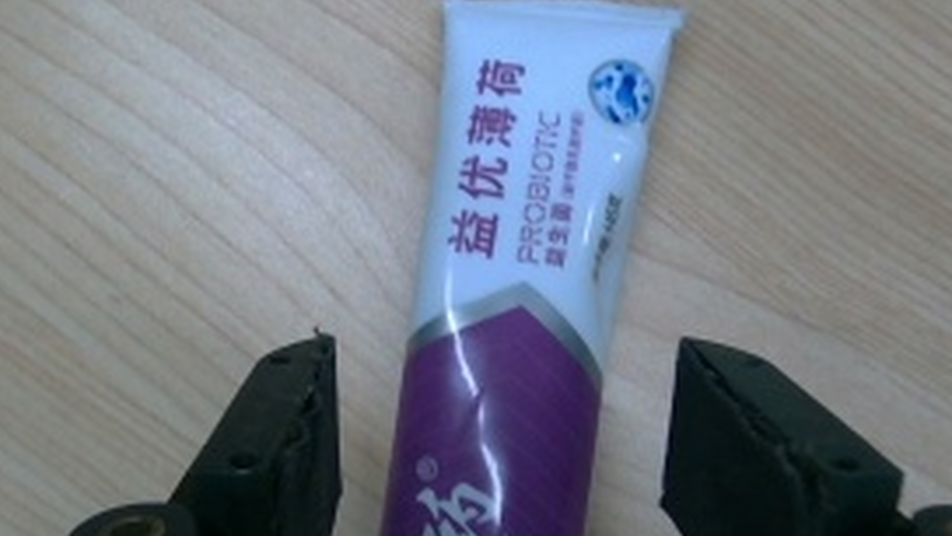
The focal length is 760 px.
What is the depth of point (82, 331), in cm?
15.0
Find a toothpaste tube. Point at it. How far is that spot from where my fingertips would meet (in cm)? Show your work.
Where the fingertips would meet: pixel (499, 405), depth ≈ 11.2 cm
Toothpaste tube: pixel (558, 61), depth ≈ 13.9 cm
Forward = object depth - fingertip depth = 13.9 - 11.2 = 2.7 cm
Right of the fingertips ≈ 1.3 cm
Down from the fingertips ≈ -6.1 cm
Total distance = √(forward² + right² + down²) = √(2.7² + 1.3² + (-6.1)²) = 6.8 cm
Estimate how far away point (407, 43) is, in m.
0.155
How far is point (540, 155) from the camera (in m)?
0.133
